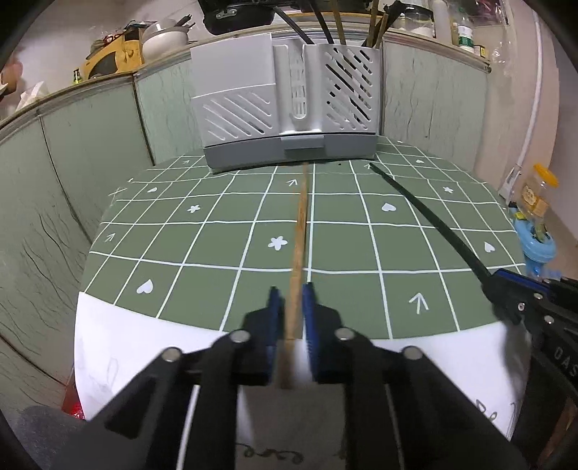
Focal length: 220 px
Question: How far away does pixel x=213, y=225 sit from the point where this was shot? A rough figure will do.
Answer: 19 centimetres

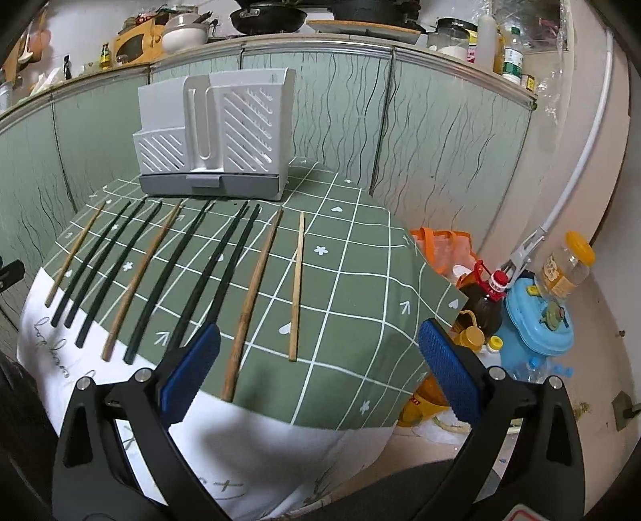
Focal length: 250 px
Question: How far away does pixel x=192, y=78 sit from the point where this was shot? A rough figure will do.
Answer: 23 centimetres

